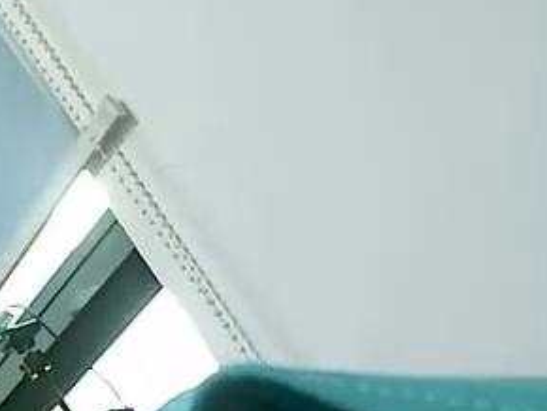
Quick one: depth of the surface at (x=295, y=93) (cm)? 63.2 centimeters.
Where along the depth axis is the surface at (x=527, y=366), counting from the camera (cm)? 54.1 centimeters.
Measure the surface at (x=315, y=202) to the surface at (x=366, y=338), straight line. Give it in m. 0.104 meters.
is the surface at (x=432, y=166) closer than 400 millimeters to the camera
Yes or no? No.
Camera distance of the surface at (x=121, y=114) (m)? 0.709 meters.
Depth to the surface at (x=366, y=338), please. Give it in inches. 23.5 inches.
